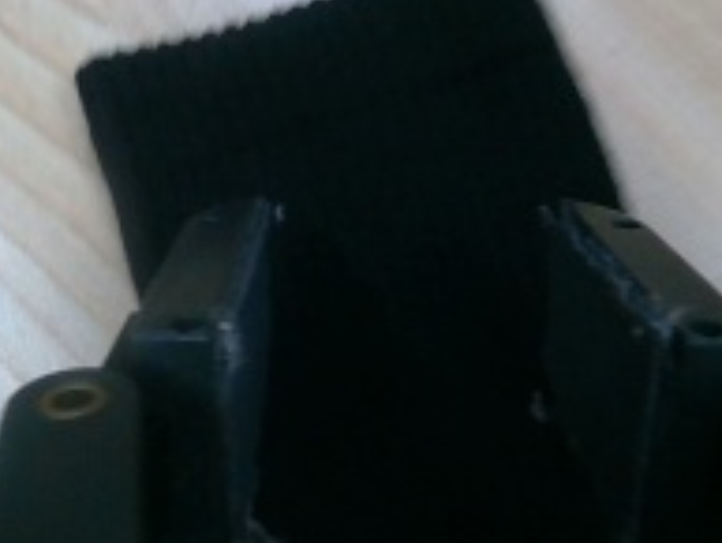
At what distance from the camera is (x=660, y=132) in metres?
0.131

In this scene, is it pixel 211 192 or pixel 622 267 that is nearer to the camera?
pixel 622 267

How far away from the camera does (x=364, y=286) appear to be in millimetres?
102

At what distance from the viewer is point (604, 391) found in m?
0.083

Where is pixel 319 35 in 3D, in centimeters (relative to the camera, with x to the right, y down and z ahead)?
(-0.7, -3.7, 12.7)

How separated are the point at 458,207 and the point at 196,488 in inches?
2.04

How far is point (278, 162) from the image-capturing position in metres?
0.105

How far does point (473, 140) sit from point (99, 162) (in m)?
0.056

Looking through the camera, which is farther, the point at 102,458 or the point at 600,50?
the point at 600,50

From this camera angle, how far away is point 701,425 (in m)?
0.073

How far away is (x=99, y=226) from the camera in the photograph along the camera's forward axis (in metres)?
0.119

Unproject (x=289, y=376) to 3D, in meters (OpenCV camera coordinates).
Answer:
(-0.009, 0.013, 0.099)

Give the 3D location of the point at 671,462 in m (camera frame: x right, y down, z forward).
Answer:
(0.028, 0.017, 0.075)

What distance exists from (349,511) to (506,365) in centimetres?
2.6

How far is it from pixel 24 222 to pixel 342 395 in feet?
0.183

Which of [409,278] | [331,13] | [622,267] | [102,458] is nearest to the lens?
[102,458]

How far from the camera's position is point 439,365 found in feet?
0.329

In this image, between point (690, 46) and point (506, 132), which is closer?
point (506, 132)

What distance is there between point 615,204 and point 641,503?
0.195 ft

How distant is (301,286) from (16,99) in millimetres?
57

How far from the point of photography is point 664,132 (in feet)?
0.430

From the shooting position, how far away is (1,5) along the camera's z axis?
0.123m

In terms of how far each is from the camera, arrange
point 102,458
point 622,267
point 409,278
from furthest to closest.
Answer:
point 409,278 > point 622,267 > point 102,458
